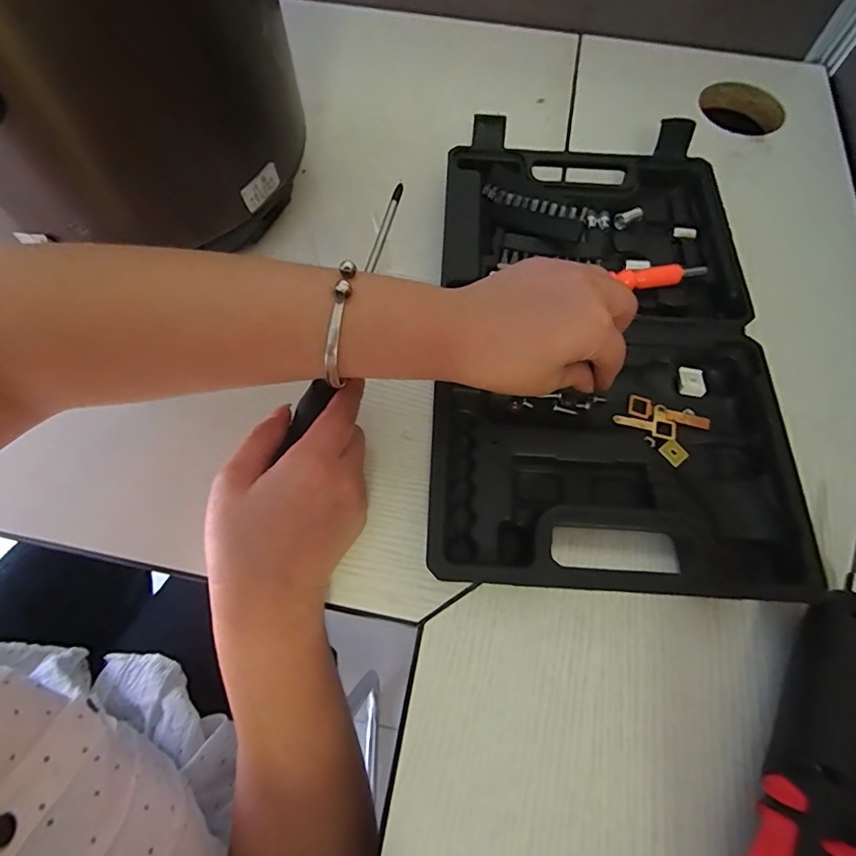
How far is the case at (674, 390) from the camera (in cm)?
32.0
